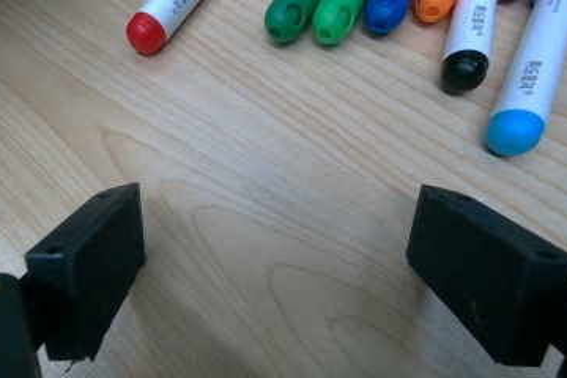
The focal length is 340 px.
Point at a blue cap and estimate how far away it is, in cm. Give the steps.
Pixel: (514, 131)
Endpoints: (515, 109), (515, 155)
Span in the image = 155 - 109 = 46 px
True span ≈ 1.5 cm
Distance = focal length · true span / span in the image = 340 · 1.5 / 46 = 11.1 cm
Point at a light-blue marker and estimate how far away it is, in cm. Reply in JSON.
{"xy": [522, 111], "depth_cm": 10.8}
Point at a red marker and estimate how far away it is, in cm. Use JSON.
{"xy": [153, 25], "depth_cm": 13.2}
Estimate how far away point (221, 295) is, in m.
0.10
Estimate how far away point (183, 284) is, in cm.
9.8
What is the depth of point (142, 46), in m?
0.14
